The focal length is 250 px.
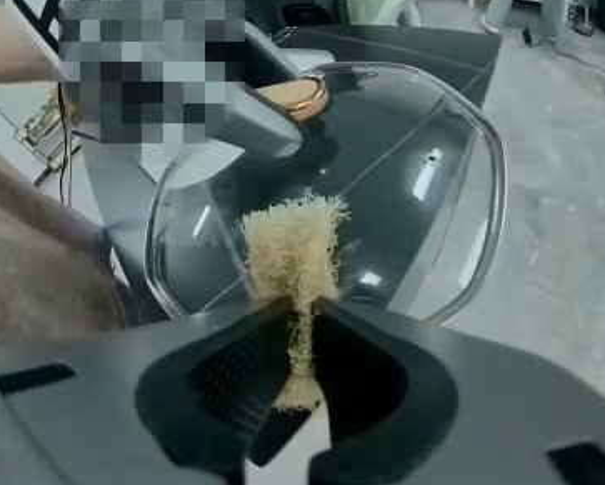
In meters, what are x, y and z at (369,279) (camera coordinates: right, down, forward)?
(0.040, 0.023, 0.153)

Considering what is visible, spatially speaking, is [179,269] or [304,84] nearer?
[304,84]

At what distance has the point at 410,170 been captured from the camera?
6.66 inches

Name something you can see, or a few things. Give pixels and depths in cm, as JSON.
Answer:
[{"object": "scrubber", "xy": [292, 249], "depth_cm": 11.4}]

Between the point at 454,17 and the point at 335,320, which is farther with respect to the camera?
the point at 454,17

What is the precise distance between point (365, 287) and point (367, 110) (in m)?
0.158

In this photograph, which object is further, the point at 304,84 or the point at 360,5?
the point at 360,5

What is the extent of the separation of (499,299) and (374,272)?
0.840m

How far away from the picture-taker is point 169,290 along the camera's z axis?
20.3cm

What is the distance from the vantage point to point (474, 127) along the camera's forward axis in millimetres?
163

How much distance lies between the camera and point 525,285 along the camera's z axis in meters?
0.698

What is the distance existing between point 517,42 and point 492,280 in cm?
183.4

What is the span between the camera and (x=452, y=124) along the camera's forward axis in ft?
0.561

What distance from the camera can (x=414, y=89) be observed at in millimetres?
198

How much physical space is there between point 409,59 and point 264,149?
0.764 feet

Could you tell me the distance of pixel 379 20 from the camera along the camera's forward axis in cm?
59.9

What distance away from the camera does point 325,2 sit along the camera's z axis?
1.592ft

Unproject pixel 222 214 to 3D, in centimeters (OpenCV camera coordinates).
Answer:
(-7.0, -2.3, 21.4)
